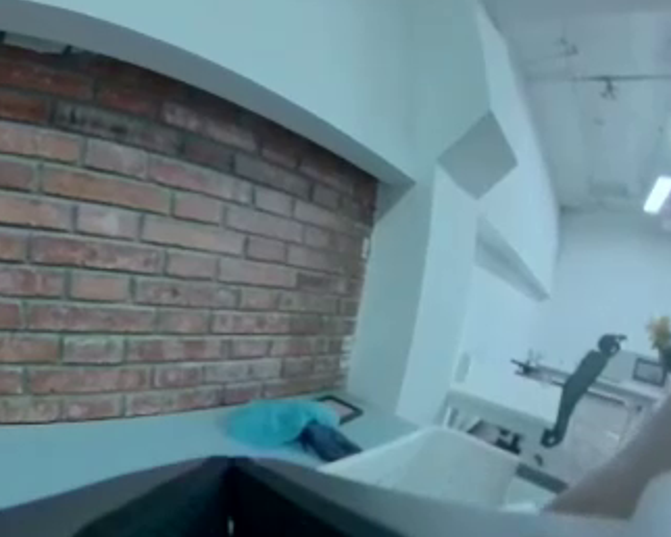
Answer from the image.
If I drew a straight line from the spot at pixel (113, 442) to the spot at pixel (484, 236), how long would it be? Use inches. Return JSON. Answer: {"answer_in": 76.1}
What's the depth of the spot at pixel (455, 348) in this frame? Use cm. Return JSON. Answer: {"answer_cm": 121.1}
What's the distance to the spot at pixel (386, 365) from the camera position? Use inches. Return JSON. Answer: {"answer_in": 38.2}
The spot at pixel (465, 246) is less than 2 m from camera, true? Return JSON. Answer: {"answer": true}
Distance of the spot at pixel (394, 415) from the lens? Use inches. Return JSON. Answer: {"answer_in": 34.3}
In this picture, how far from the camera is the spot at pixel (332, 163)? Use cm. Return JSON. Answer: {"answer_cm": 89.3}
